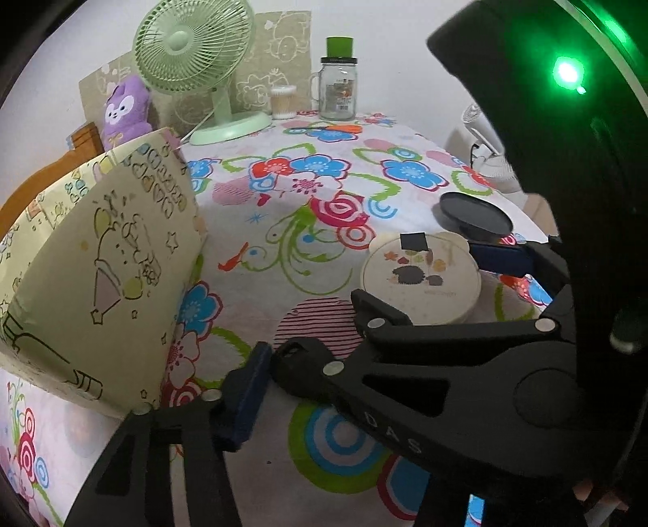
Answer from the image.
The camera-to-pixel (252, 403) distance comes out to 80 mm.
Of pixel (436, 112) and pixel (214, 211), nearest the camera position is pixel (214, 211).
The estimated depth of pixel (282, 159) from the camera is 286 mm.
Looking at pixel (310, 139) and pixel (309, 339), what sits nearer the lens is pixel (309, 339).
